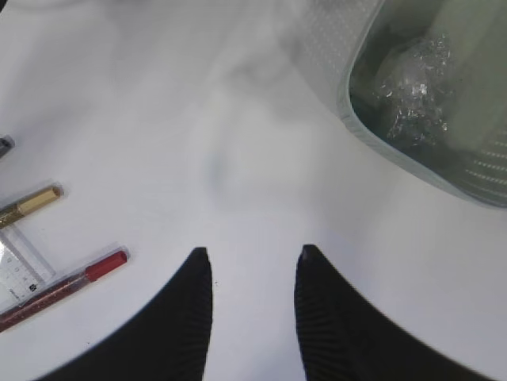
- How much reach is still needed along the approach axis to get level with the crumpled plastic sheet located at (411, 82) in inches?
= 7.7
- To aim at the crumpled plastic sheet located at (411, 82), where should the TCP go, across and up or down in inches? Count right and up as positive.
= 4.9, 0.6
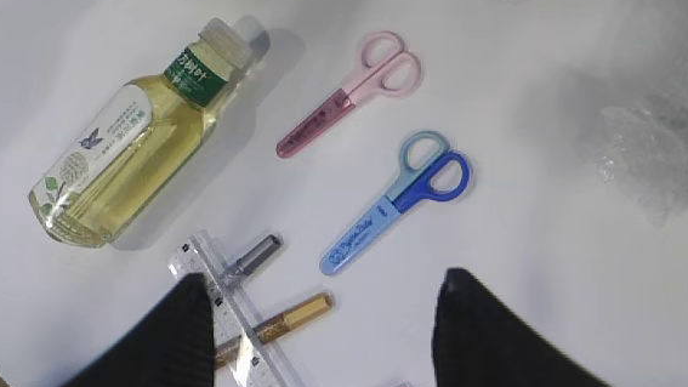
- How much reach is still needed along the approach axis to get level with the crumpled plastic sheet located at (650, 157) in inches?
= 8.5
